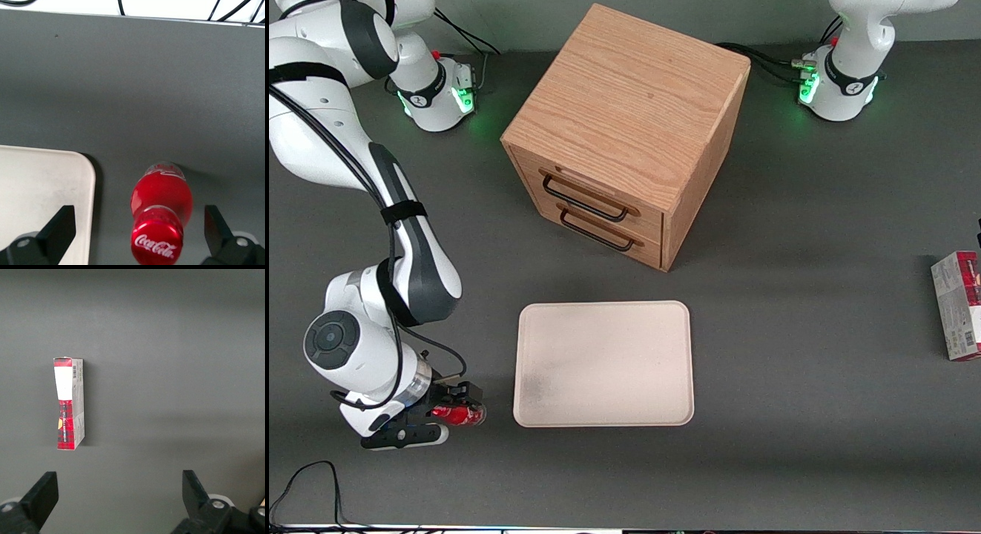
Relative to the camera, the tray @ (x=19, y=191) sits at a depth of 31.7 cm.
In the real scene, the tray @ (x=19, y=191) and the spot at (x=55, y=175) are separated by 5.4 cm, point to point.
The z-distance from the camera to the spot at (x=60, y=195) is 30.9 cm.
The straight-line distance between the spot at (x=13, y=186) and the spot at (x=217, y=120) is 28.8 cm.
